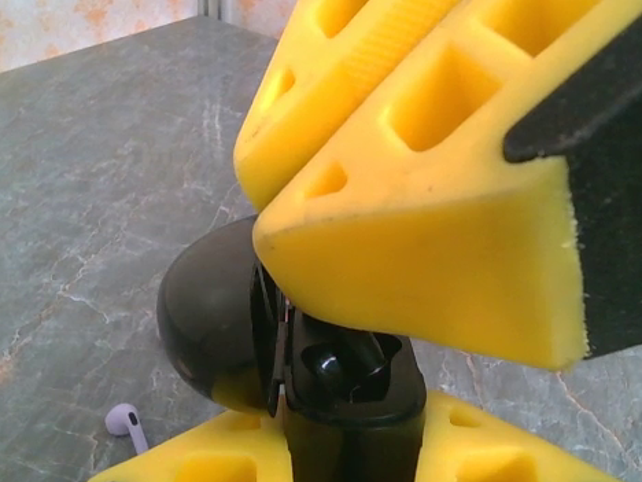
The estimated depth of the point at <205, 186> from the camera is 47.3 cm.
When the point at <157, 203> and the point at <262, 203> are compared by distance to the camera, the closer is the point at <262, 203>.
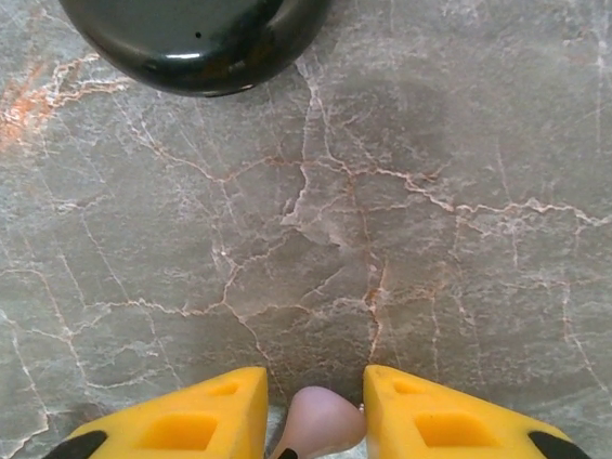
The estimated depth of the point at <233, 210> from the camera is 8.9 cm.
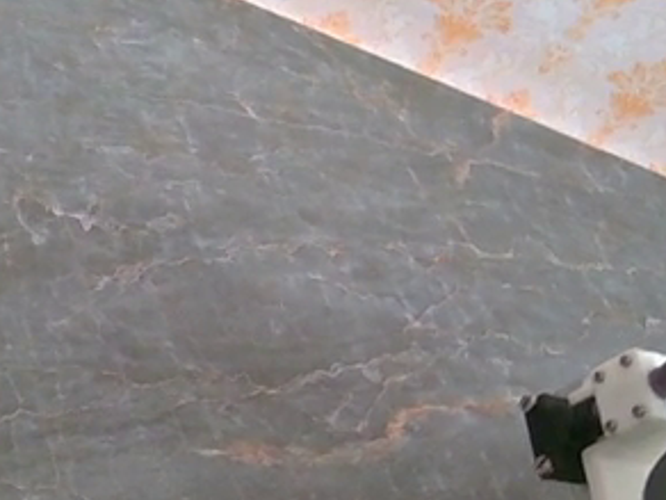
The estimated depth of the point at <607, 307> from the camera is 54.0 cm.
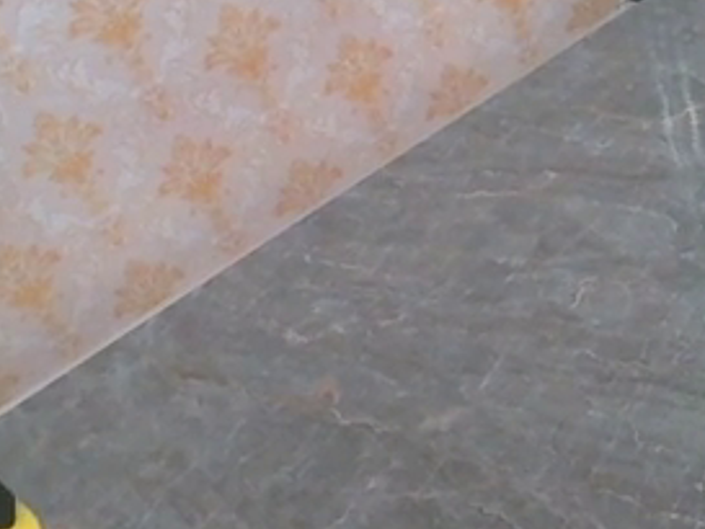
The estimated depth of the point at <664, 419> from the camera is 42.6 cm.
